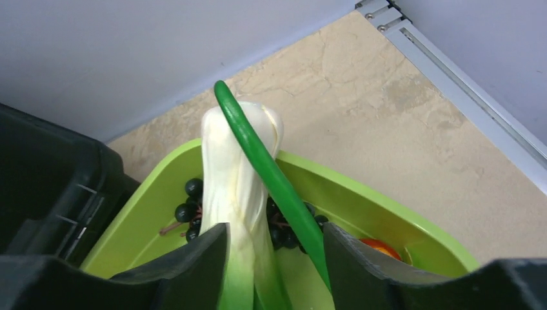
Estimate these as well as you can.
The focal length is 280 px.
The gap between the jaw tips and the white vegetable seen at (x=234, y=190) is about 0.056m.
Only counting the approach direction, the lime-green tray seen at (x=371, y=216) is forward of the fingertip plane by 0.046m.
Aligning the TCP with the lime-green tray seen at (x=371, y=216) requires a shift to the right.
